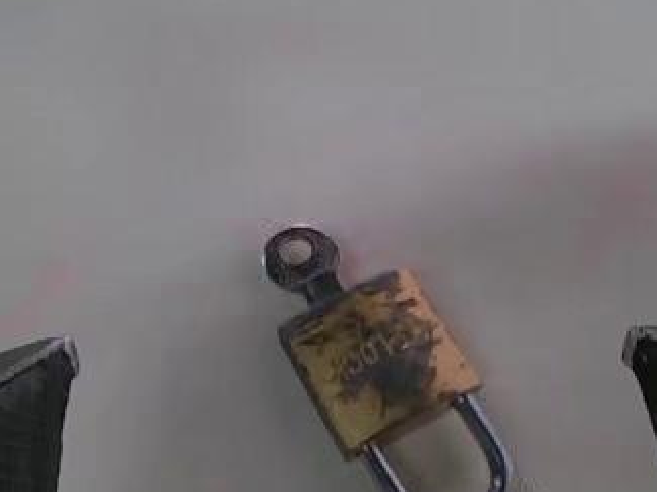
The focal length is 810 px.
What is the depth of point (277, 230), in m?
0.13
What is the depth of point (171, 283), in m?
0.13
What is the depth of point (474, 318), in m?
0.12
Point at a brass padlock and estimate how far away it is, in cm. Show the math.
Location: (379, 364)
Opposite edges: (322, 415), (451, 341)
Size in the image = √((451 - 322)² + (415 - 341)²) = 149 px
Real size ≈ 2.2 cm
Distance = focal length · real size / size in the image = 810 · 2.2 / 149 = 12.0 cm
